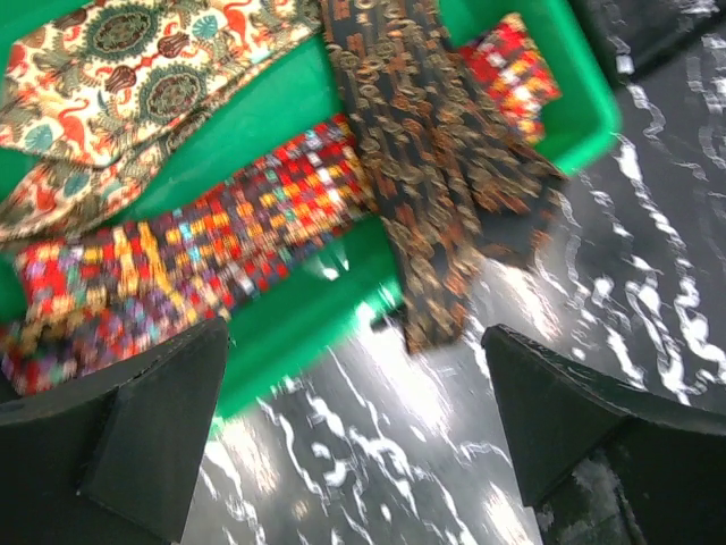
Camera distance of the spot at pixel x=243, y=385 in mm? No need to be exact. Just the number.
220

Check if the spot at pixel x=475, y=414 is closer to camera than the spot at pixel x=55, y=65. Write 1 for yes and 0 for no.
0

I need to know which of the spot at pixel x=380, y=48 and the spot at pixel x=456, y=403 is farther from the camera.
spot at pixel x=456, y=403

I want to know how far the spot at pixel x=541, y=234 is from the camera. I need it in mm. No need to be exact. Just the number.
237

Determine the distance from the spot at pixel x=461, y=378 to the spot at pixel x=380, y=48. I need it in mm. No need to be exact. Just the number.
228

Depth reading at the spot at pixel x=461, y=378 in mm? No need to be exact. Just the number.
319

